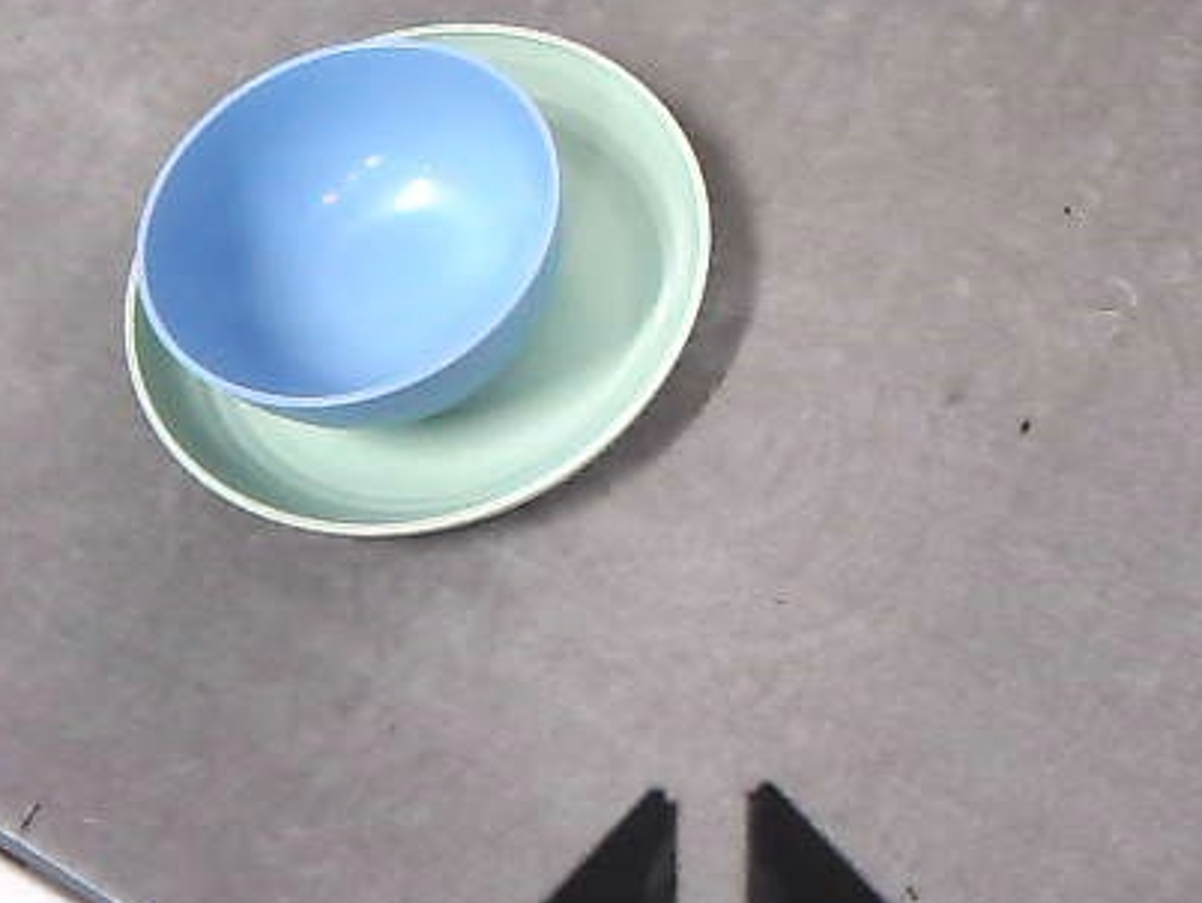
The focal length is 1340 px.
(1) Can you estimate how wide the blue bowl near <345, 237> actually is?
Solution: 5.1 in
